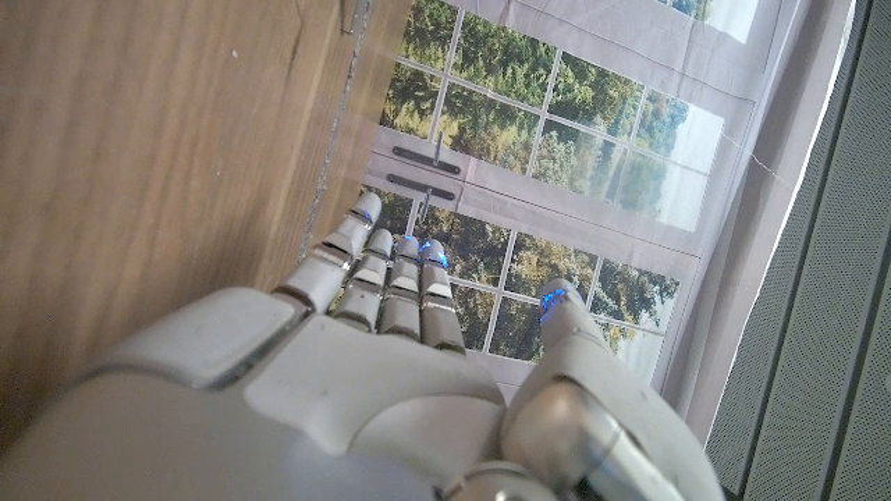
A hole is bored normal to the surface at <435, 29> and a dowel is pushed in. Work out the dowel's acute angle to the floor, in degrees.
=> 0 degrees.
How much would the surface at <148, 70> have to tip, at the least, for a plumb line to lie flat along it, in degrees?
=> 90 degrees.
